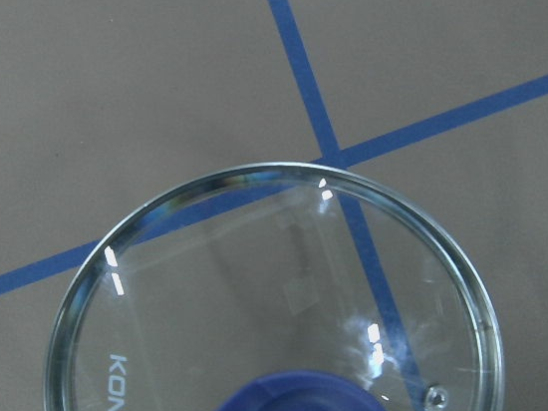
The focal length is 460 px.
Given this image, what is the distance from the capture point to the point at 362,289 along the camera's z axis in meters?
0.255

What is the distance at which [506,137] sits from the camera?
0.264 m

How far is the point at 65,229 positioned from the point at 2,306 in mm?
57

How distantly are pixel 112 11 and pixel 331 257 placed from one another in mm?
178

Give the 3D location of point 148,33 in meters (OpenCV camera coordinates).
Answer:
(-0.067, -0.093, 0.246)

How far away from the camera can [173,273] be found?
9.77 inches

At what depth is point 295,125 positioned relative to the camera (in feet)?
0.838

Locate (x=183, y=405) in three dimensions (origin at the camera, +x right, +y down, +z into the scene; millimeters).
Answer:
(-48, 106, 246)

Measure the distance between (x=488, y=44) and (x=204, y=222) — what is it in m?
0.185

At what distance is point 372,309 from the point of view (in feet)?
0.836

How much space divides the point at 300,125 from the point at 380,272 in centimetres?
9.2

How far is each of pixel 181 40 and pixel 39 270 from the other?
15.0 centimetres

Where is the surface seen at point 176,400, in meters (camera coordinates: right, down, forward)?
(-0.052, 0.104, 0.246)

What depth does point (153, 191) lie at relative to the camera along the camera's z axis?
0.254 metres

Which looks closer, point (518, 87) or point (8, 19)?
point (8, 19)

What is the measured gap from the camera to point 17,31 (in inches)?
9.49

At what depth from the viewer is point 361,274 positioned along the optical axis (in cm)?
25.5

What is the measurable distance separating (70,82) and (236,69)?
3.56 inches

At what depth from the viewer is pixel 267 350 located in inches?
9.88
